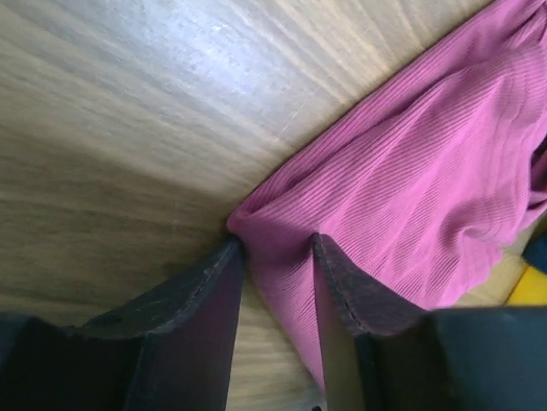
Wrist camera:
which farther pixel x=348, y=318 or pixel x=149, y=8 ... Pixel x=149, y=8.
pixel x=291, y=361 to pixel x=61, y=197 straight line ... 0.16m.
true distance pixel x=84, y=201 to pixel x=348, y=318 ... 0.08m.
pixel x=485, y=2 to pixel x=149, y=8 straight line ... 0.16m.
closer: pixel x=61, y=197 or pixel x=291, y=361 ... Pixel x=61, y=197.
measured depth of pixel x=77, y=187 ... 0.11m.
